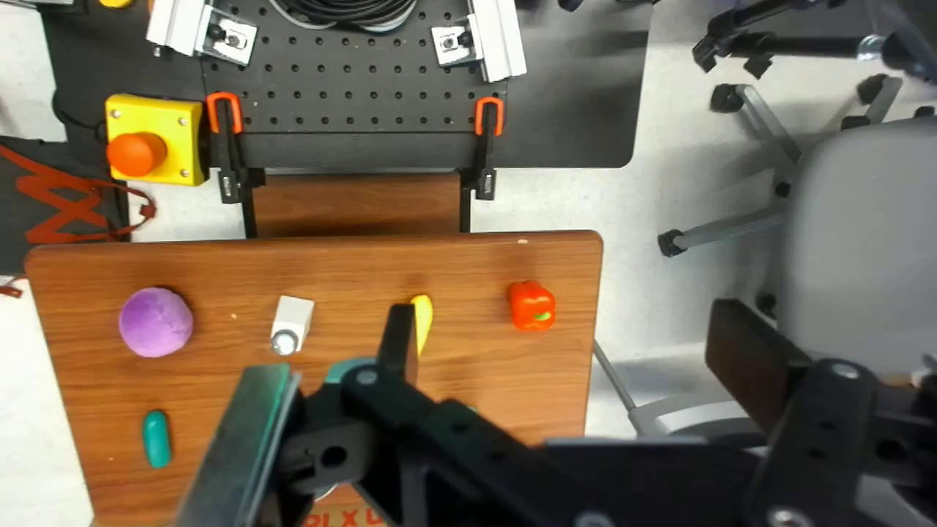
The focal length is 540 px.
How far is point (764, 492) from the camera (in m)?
0.07
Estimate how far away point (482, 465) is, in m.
0.08
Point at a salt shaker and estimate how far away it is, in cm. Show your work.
Location: (290, 323)
Edge pixels: (272, 322), (309, 330)
Size in the image = sqrt((309 - 272)**2 + (330 - 322)**2) = 38 px
Actual size ~ 3.5 cm
Distance = focal length * actual size / size in the image = 540 * 3.5 / 38 = 49.7 cm
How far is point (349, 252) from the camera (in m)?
0.56
